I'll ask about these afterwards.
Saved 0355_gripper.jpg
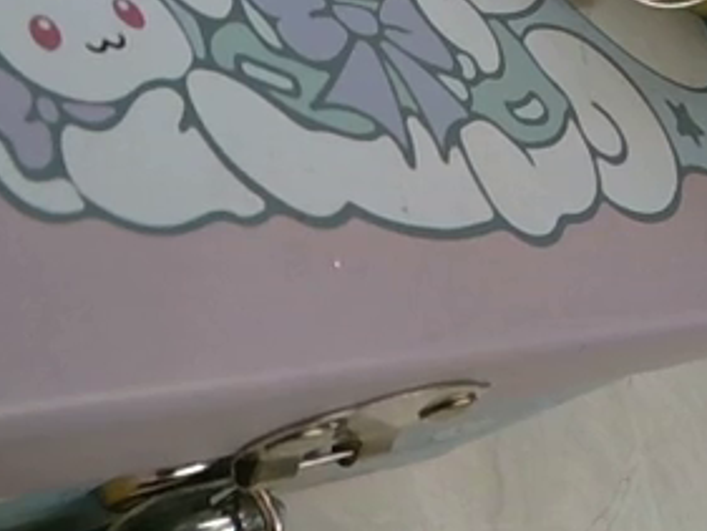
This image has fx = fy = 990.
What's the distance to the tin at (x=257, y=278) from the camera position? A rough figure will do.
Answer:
It's about 0.06 metres away.
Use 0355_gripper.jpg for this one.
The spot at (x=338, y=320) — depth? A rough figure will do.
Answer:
It's 0.06 metres away.
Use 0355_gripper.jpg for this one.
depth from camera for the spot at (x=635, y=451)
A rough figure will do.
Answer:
Depth: 0.21 metres.
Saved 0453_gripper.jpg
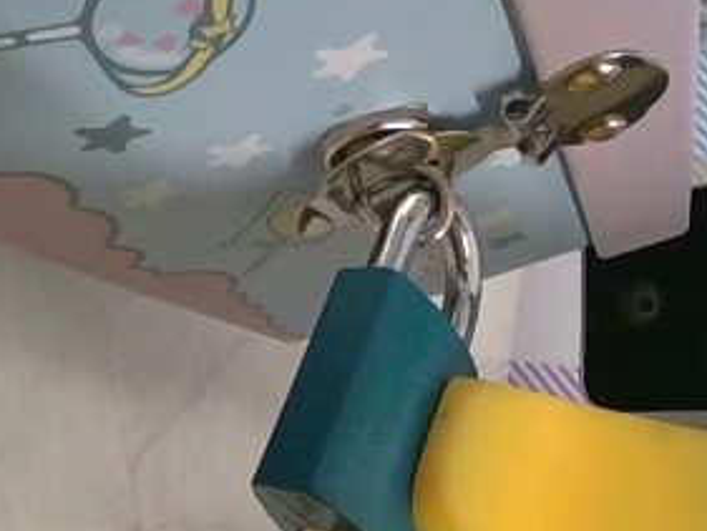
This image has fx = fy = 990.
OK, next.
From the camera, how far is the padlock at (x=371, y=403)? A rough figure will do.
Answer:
Roughly 0.09 metres.
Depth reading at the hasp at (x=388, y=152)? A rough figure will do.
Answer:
Looks like 0.10 metres.
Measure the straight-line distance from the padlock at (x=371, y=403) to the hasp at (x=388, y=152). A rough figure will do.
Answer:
Estimated: 0.03 metres.
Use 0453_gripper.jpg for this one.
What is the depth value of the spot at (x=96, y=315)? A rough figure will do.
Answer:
It's 0.21 metres away.
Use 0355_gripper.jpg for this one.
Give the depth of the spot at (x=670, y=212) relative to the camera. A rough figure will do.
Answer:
The depth is 0.10 metres.
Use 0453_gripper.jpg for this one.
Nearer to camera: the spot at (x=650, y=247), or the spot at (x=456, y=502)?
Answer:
The spot at (x=456, y=502) sits closer.
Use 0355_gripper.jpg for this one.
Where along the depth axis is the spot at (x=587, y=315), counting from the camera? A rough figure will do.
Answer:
Somewhere near 0.08 metres.
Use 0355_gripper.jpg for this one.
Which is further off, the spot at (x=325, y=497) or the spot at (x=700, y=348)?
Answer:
The spot at (x=325, y=497) is further away.
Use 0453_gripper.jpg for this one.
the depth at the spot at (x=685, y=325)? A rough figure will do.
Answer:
The camera is 0.18 metres from the spot at (x=685, y=325).
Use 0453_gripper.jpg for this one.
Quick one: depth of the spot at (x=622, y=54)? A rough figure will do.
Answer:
I'd say 0.09 metres.
